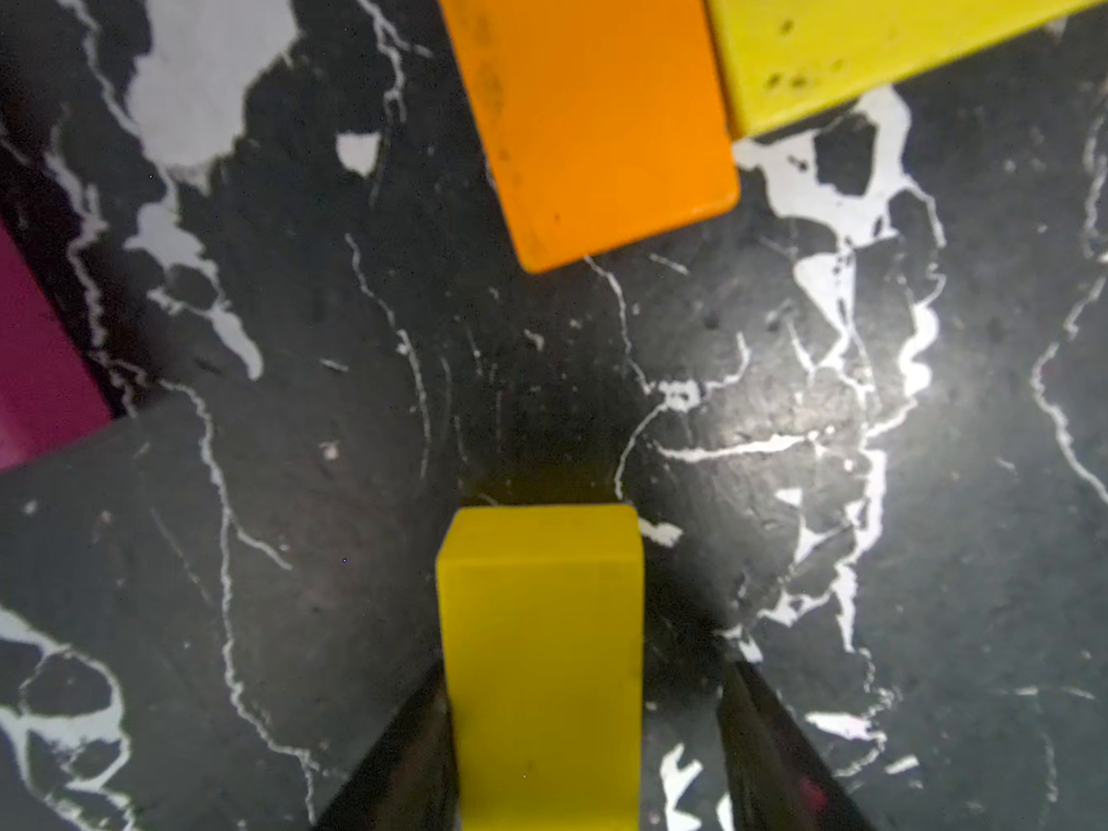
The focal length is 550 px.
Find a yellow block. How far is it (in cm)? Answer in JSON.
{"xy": [538, 568], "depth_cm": 7.3}
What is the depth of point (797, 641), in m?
0.099
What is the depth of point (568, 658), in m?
0.077
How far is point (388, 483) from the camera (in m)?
0.089
